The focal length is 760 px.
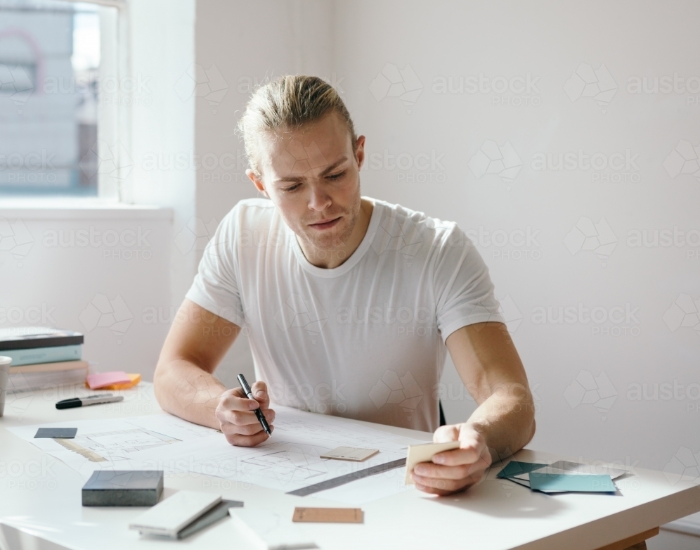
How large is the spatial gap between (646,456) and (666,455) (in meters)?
0.06

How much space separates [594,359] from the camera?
225 centimetres

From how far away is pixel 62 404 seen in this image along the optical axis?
5.44 ft

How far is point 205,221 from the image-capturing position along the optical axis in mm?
2557

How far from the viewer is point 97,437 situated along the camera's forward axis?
140cm

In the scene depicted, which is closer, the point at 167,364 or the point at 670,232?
the point at 167,364

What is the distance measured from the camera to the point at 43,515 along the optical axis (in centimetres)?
101

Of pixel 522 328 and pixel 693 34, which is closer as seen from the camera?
pixel 693 34

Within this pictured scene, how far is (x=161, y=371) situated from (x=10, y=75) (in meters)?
1.34

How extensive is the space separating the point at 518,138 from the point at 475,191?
0.77 ft

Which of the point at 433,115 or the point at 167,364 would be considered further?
the point at 433,115

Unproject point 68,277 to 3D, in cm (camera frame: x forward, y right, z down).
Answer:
(237, -88, 1)

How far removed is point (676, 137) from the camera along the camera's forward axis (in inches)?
79.9

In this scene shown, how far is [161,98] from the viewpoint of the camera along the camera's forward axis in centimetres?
260

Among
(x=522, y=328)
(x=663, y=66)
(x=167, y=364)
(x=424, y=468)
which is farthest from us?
(x=522, y=328)

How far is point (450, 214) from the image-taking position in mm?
2605

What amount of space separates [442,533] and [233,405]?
52cm

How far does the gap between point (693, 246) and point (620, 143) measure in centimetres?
36

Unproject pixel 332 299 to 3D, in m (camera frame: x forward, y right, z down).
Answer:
(1.73, -0.04, 0.06)

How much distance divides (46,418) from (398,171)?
1.60 meters

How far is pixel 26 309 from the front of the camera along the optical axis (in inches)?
90.6

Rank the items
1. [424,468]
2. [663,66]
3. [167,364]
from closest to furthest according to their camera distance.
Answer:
[424,468], [167,364], [663,66]

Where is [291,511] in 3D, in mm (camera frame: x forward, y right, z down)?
(1007, -78, 314)
